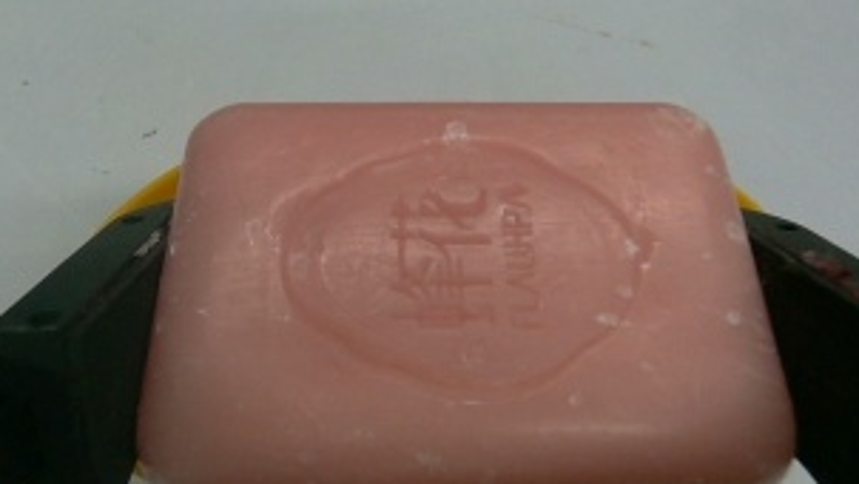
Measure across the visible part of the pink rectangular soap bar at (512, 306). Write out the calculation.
Real size ≈ 7.1 cm
Edge pixels: (160, 306), (760, 306)
Size in the image = 760 − 160 = 600 px
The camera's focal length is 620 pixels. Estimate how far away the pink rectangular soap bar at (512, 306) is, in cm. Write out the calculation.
Distance from the camera = focal length × real size ÷ size in the image = 620 × 7.1 ÷ 600 = 7.3 cm
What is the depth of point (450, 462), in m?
0.063
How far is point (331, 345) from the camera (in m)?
0.068
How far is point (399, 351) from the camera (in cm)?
6.7
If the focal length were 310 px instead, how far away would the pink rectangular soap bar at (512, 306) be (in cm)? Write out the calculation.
Distance from the camera = focal length × real size ÷ size in the image = 310 × 7.1 ÷ 600 = 3.7 cm
